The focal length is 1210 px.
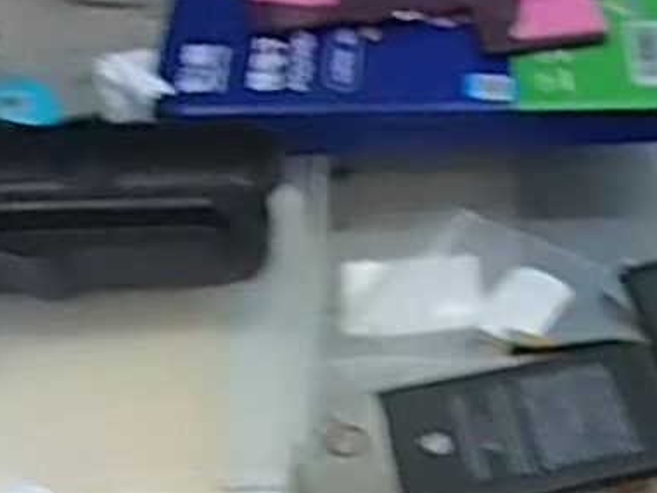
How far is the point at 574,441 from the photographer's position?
26.7cm

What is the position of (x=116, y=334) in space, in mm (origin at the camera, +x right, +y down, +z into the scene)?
(-55, 23, 324)

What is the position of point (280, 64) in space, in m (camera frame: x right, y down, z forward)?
(-0.014, -0.053, 0.362)

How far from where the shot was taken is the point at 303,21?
37.2cm

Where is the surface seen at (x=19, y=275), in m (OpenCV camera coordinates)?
(-0.076, 0.007, 0.311)

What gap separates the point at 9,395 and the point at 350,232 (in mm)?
115

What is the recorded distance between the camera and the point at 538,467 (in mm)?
264

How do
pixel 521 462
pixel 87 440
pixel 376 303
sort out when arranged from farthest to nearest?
pixel 376 303 → pixel 87 440 → pixel 521 462

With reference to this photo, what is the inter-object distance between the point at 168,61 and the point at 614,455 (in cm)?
18.1

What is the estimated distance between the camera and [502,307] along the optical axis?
341 millimetres

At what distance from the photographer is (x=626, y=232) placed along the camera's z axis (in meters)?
0.360

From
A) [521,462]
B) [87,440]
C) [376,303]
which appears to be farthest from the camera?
[376,303]

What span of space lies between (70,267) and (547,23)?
15.5 cm

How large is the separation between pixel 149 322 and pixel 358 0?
0.121 metres

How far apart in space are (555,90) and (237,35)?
3.83 inches

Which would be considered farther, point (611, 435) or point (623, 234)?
point (623, 234)

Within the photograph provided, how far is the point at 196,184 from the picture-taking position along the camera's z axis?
335 millimetres

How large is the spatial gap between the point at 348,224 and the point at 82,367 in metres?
0.100

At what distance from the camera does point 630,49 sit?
35.3cm

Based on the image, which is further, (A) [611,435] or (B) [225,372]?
(B) [225,372]

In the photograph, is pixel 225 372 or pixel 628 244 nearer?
pixel 225 372

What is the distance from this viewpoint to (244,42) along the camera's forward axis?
36.8cm

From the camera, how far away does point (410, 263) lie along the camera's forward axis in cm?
35.7
